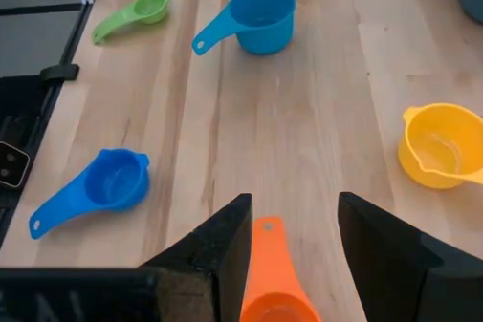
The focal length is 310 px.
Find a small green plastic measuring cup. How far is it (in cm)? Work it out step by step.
Position in the image: (146, 10)
Opposite edges: (95, 28), (169, 0)
Size in pixels = sqrt((169 - 95)^2 + (28 - 0)^2) = 79 px
Real size ≈ 12.3 cm
Distance = focal length * real size / size in pixels = 310 * 12.3 / 79 = 48.3 cm
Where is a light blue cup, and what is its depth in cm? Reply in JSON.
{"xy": [255, 17], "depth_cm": 43.8}
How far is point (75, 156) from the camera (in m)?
0.376
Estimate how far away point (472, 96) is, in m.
0.361
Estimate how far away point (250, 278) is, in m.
0.259
